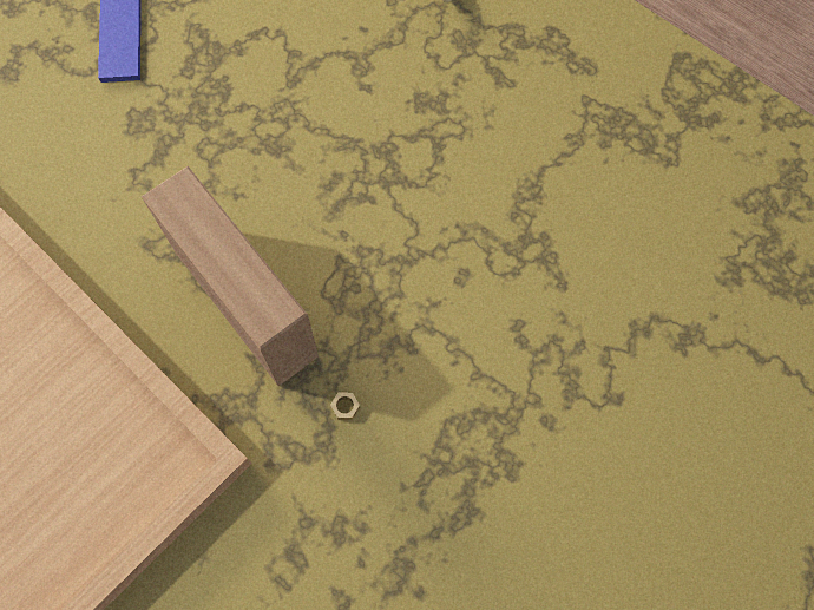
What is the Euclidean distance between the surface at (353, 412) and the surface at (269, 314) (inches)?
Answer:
2.3
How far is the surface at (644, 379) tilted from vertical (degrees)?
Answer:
90
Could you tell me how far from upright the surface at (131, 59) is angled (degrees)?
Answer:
88
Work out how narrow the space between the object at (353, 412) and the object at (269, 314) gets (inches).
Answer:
0.7
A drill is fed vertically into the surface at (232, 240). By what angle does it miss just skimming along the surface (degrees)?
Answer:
90
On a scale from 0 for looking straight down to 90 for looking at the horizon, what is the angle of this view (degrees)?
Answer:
19
